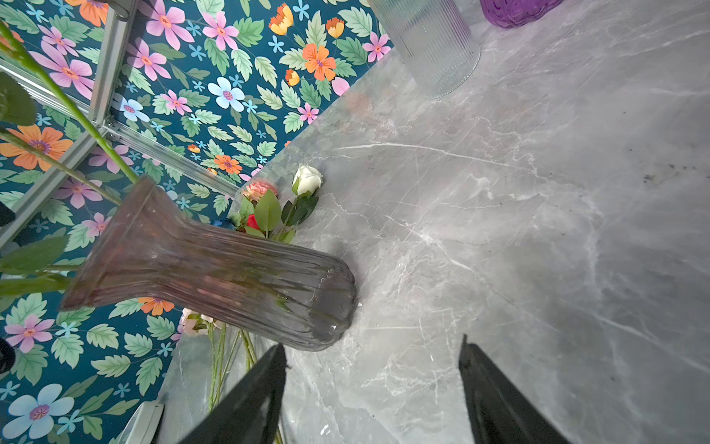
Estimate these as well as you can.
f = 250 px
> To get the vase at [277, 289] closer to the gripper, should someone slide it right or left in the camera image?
right
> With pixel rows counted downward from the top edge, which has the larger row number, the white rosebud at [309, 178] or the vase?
the vase
